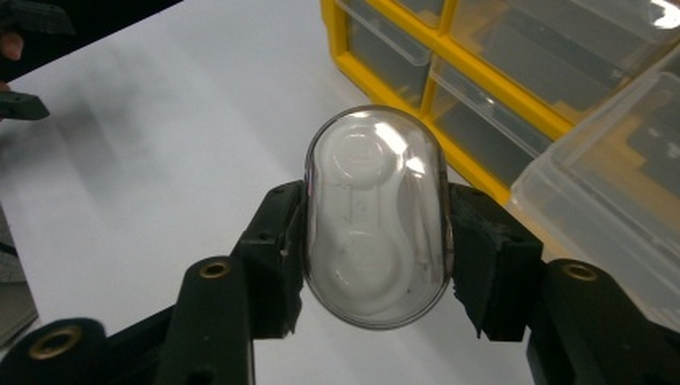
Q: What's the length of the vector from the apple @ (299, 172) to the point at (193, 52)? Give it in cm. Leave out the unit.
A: not found
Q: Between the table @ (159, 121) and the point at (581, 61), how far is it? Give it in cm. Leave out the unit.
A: 38.9
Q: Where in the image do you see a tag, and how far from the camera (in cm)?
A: not visible
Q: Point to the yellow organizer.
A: (449, 89)
